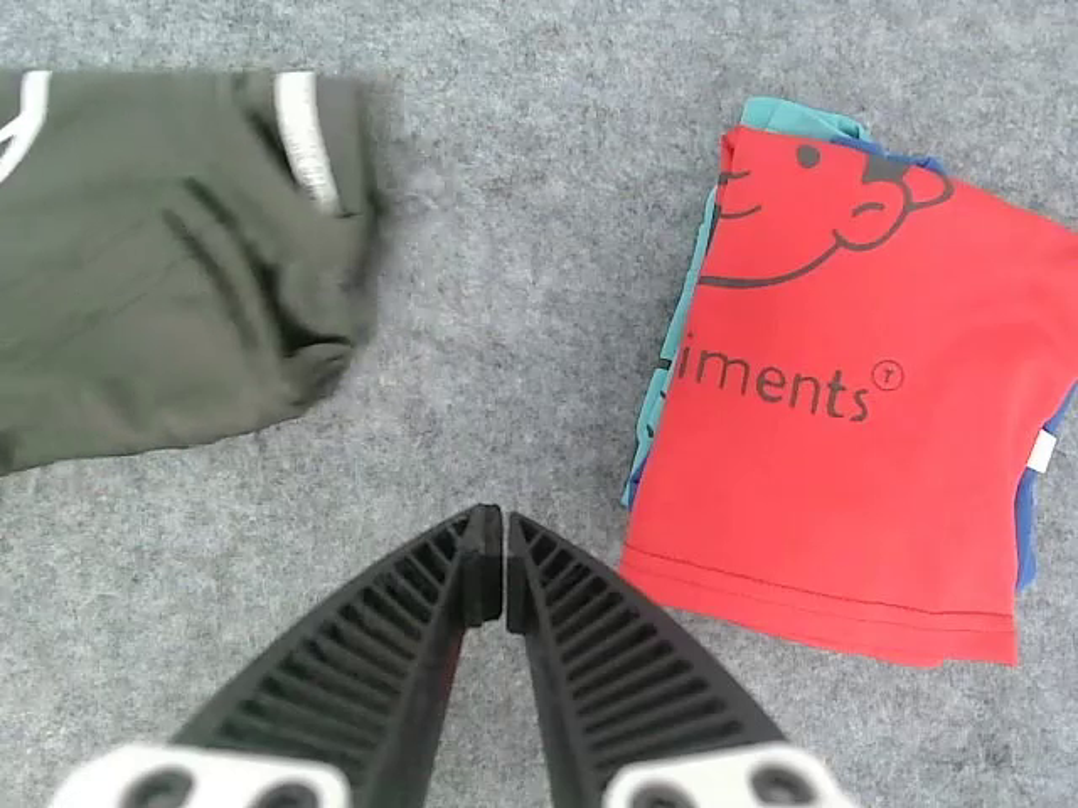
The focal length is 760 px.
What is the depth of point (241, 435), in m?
0.282
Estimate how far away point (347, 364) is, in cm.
29.0
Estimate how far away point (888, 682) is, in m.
0.324
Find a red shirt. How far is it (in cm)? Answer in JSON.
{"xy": [841, 421], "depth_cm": 27.4}
